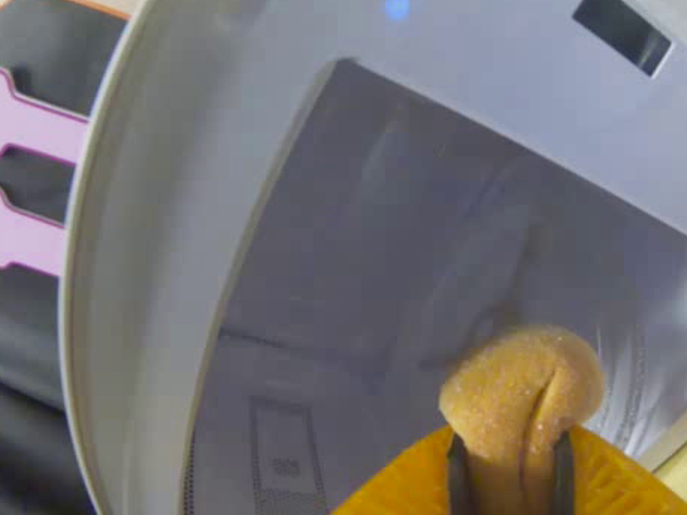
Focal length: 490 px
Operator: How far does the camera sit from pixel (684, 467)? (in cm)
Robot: 16.9 cm
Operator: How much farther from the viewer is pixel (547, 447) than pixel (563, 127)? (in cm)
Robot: 2.7 cm
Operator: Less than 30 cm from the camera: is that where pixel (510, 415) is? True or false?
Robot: True
